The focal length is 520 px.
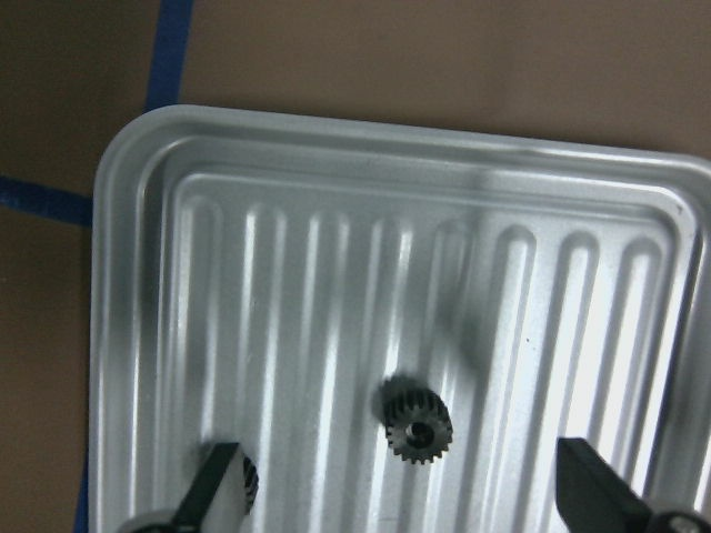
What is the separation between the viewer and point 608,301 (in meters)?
0.171

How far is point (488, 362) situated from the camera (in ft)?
0.574

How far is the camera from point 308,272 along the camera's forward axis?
0.559 feet

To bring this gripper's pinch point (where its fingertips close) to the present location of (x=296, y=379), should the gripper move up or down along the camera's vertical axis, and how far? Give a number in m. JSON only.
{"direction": "up", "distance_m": 0.020}

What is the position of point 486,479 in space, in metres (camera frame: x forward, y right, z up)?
(0.182, 0.046, -0.075)

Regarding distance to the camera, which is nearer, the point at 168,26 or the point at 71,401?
the point at 168,26

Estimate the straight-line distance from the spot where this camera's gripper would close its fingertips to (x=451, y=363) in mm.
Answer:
36

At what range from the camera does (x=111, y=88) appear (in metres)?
0.162

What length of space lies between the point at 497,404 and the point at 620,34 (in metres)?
0.125

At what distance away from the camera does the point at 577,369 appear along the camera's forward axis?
17.5 centimetres

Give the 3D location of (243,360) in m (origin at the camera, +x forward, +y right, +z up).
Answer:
(0.176, -0.038, -0.031)

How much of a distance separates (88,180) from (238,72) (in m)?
0.060

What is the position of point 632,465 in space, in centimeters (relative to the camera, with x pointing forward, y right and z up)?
(18.0, 9.7, -6.9)

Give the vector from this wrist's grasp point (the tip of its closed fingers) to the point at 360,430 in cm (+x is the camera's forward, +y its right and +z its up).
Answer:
(1.9, -1.1, 0.1)

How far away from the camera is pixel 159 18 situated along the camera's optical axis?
0.159m

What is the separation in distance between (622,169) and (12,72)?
193 millimetres

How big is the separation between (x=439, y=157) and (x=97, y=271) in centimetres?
11.4

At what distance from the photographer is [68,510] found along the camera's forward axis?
186 millimetres

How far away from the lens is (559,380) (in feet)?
0.576

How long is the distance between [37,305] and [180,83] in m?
0.089

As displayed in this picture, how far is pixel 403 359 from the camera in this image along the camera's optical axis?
6.90 inches

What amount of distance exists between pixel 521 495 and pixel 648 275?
0.289 ft

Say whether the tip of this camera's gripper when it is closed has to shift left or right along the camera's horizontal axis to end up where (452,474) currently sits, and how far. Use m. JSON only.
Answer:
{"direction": "right", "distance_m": 0.022}
